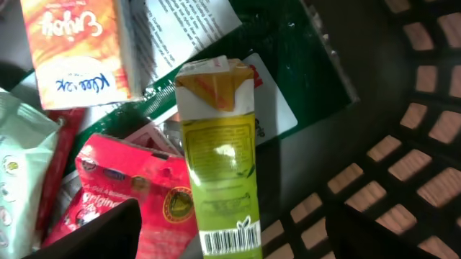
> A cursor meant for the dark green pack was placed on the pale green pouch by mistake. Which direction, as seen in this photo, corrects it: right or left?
Right
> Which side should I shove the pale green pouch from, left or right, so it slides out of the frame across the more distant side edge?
Left
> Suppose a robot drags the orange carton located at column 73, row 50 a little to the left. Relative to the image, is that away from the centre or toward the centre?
Away from the centre
